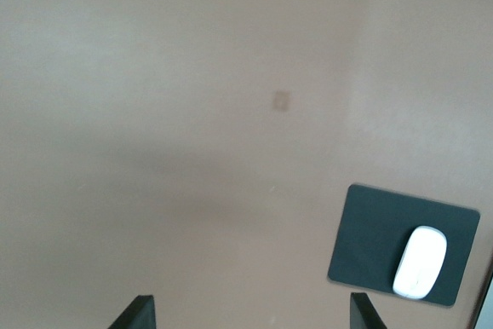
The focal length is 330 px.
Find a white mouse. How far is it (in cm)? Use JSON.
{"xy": [422, 258], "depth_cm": 50.6}
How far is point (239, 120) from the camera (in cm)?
50.3
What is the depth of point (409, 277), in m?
0.513
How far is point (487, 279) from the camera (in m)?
0.520
